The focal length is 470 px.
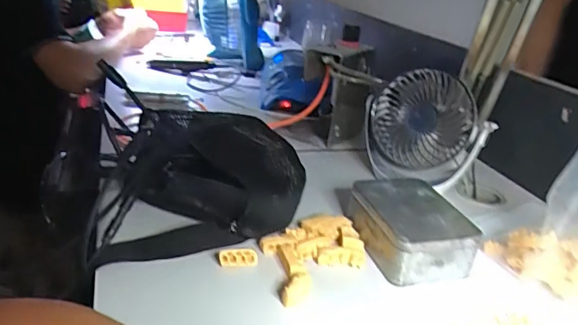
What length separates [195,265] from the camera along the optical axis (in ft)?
1.50

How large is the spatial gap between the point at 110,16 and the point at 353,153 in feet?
2.40

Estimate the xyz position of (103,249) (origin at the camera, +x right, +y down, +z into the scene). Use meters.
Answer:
(-0.172, 0.081, 0.439)

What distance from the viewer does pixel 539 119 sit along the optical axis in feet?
2.05

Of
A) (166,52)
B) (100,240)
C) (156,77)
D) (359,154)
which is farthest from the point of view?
(166,52)

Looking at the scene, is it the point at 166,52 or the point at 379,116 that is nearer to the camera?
the point at 379,116

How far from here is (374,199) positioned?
502mm

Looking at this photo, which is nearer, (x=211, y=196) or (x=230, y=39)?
(x=211, y=196)

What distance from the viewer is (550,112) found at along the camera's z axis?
616 millimetres

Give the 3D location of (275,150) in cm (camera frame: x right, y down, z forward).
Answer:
(-1.6, -1.4, 54.2)

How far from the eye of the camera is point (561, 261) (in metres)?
0.47

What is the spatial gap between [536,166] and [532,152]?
0.02m

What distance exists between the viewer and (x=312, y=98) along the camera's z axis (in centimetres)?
79.0

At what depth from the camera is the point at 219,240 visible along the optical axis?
46.4 cm

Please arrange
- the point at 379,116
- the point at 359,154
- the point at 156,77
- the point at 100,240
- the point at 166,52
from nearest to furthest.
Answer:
the point at 100,240 → the point at 379,116 → the point at 359,154 → the point at 156,77 → the point at 166,52

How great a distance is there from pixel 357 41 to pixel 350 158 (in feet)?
0.65

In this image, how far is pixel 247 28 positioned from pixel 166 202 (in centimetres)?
63.2

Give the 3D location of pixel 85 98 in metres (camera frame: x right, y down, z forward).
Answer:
(-0.504, -0.158, 1.172)

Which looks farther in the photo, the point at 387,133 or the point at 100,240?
the point at 387,133

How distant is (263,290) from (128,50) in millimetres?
756

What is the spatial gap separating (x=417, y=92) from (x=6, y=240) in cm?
110.1

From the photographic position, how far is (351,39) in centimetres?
75.9

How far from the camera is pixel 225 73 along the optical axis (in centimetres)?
96.3
